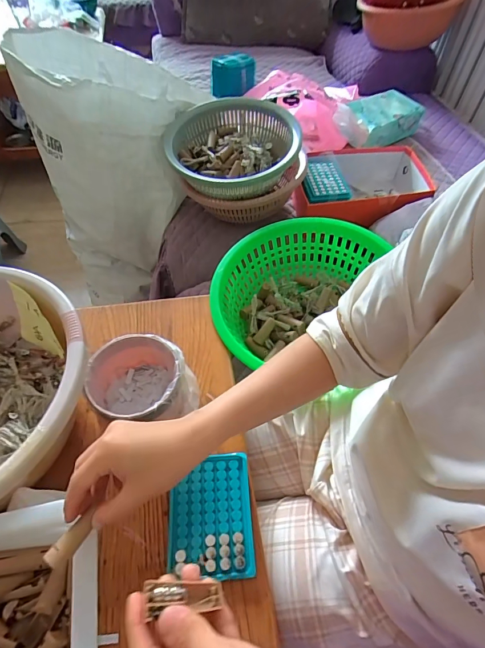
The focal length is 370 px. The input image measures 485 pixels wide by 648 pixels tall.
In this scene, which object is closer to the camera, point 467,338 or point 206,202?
point 467,338

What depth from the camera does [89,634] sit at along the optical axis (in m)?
0.306

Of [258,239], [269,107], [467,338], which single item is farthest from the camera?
[269,107]

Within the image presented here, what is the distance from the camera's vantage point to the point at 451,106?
1295 millimetres

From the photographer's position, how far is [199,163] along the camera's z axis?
0.787m

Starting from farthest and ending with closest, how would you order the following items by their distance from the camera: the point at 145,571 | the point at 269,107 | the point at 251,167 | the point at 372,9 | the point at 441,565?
the point at 372,9
the point at 269,107
the point at 251,167
the point at 145,571
the point at 441,565

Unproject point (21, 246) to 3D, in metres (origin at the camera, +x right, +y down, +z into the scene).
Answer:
(-0.831, -0.291, 1.379)

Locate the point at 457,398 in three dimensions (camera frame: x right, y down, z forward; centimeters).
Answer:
(16.5, 5.7, 28.1)

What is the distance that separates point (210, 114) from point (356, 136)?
0.439 meters

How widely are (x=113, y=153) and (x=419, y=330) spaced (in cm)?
73.3

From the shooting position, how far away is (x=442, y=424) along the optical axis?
0.300 m

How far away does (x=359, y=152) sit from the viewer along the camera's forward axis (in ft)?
2.852

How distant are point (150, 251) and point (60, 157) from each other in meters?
0.290

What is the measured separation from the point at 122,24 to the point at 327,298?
7.131ft

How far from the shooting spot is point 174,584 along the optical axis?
24.2 centimetres

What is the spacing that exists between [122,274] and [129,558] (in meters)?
0.849

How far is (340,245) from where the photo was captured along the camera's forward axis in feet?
2.242

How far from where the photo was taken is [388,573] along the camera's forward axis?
39.8cm

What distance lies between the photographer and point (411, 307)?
0.309 m

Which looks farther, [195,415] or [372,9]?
[372,9]

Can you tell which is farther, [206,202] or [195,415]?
[206,202]

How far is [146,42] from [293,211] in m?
1.847

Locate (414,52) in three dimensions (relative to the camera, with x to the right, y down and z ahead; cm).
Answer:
(58.6, -92.3, 124.7)
